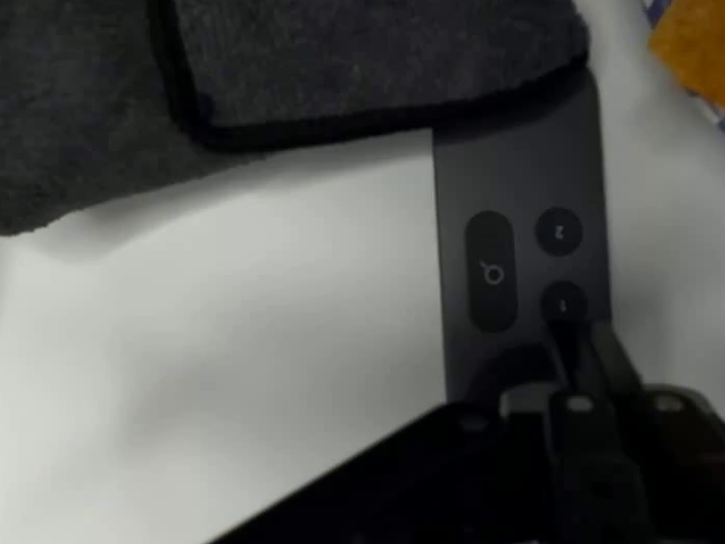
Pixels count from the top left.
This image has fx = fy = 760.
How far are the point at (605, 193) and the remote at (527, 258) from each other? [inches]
1 in
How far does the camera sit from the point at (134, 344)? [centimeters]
20 cm
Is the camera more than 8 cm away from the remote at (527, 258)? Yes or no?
yes
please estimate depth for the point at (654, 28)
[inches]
6 in
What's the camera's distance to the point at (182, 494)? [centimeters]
20 cm
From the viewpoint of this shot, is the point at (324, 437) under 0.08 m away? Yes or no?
no
